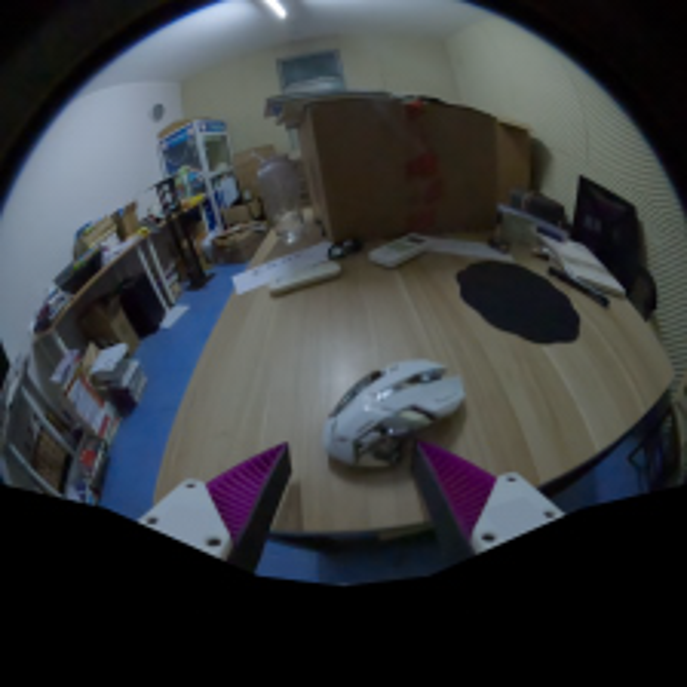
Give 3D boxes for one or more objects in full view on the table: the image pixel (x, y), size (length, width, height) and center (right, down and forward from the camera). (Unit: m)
- white computer mouse: [369, 424], [0.121, 0.063, 0.038], [0.041, 0.055, 0.208] m

